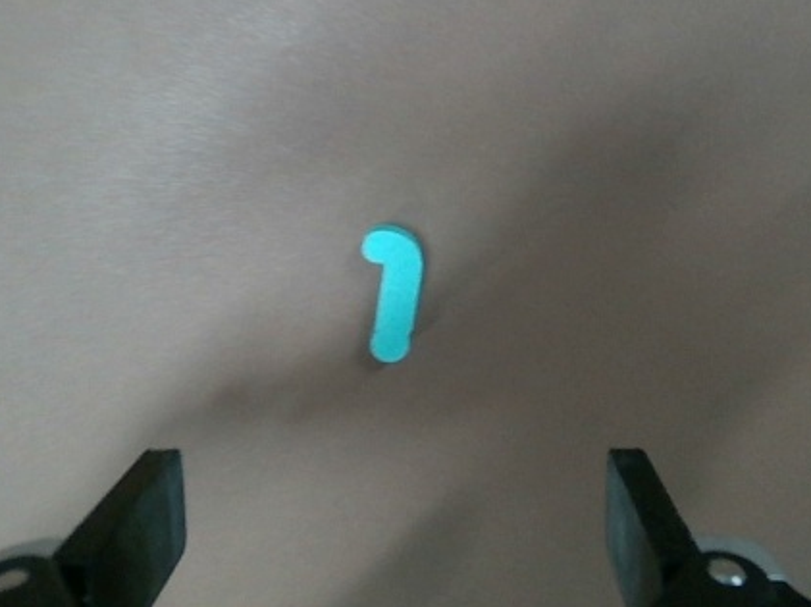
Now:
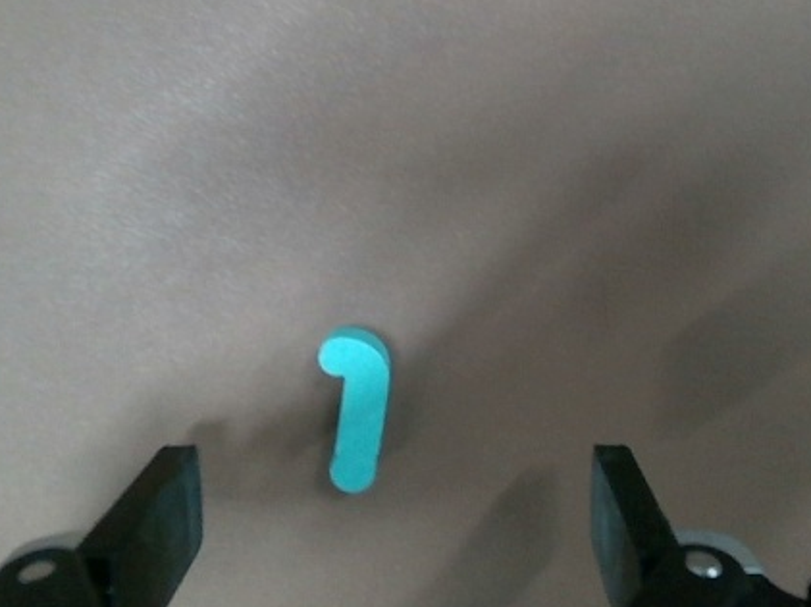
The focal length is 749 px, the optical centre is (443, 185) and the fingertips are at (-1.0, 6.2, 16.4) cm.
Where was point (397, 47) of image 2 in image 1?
out of view
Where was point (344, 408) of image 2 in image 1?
[383, 290]
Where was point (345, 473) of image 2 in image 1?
[383, 346]
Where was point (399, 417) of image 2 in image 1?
[430, 304]
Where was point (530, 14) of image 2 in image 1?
out of view
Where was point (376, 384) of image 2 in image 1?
[411, 271]
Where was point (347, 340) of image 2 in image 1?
[386, 233]
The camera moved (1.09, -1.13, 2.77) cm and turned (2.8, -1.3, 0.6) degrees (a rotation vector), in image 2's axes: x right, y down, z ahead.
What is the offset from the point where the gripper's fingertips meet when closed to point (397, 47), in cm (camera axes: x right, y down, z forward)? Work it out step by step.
Match in image 1: out of view, so can't triangulate
Depth ≈ 15.9 cm
Right of the camera = (x - centre x) * depth / focal length = (397 - 443) * 15.9 / 749 = -1.0 cm
Down from the camera = (y - centre y) * depth / focal length = (47 - 185) * 15.9 / 749 = -2.9 cm
From the fingertips = (right, down, depth) - fingertips = (-1.0, -2.9, 15.9) - (-1.0, 6.2, 16.4) = (0.0, -9.1, -0.5) cm
If I closed now, would that point be between the fingertips? no
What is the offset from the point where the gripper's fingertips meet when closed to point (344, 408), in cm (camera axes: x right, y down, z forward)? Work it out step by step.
Match in image 1: (383, 290)
Lens distortion: small
With the camera's turn undone = (383, 290) rotated by (-2.8, 1.3, -0.6) degrees = (401, 328)
Disparity in y = 328 - 408 = -80 px
Pixels from centre = 328 - 185 = 143 px
Depth = (focal length * move down - pixels from centre * move ahead) / disparity = (749 * (-1.13) - 143 * 2.77) / (-80) = (-846.37 - 396.11) / (-80) = -1242.48 / (-80) = 15.5 cm
Right of the camera = (x - centre x) * depth / focal length = (344 - 443) * 15.5 / 749 = -2.0 cm
Down from the camera = (y - centre y) * depth / focal length = (408 - 185) * 15.5 / 749 = 4.6 cm
From the fingertips = (right, down, depth) - fingertips = (-2.0, 4.6, 15.5) - (-1.0, 6.2, 16.4) = (-1.0, -1.6, -0.9) cm
If I closed now, would that point be between the fingertips? maybe
